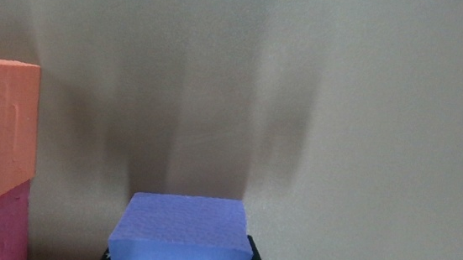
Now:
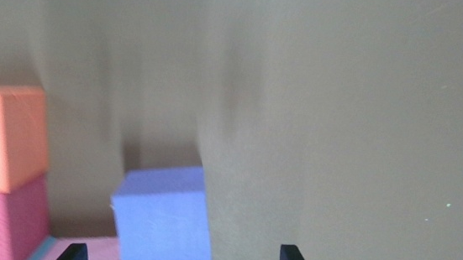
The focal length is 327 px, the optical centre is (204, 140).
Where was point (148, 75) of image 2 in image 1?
[192, 63]
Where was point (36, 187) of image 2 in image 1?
[11, 205]
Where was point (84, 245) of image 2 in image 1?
on the gripper
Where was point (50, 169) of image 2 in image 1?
[36, 179]
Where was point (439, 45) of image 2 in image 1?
out of view
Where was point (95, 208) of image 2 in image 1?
[92, 240]
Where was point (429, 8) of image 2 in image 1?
out of view
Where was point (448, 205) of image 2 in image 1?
out of view
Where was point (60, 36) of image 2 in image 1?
out of view
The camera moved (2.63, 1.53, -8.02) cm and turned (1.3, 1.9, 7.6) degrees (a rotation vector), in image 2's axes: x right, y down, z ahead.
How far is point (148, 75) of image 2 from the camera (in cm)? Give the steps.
Same point in image 1: (192, 63)
Lens distortion: small
Corrected for the turn = (192, 63) rotated by (-1.3, -1.9, -7.6) degrees = (172, 74)
Disparity in x = 172 − 148 = 24 px
Pixels from centre = 172 − 204 = -32 px
Depth = (focal length × move right − pixels from centre × move ahead) / disparity = (327 × 2.63 − (-32) × (-8.02)) / 24 = (860.01 − 256.64) / 24 = 603.37 / 24 = 25.1 cm
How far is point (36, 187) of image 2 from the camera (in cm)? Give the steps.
Same point in image 1: (11, 205)
Lens distortion: small
Corrected for the turn = (11, 205) rotated by (-1.3, -1.9, -7.6) degrees = (6, 241)
Disparity in y = 241 − 187 = 54 px
Pixels from centre = 241 − 140 = 101 px
Depth = (focal length × move down − pixels from centre × move ahead) / disparity = (327 × 1.53 − 101 × (-8.02)) / 54 = (500.31 − (-810.02)) / 54 = 1310.33 / 54 = 24.3 cm
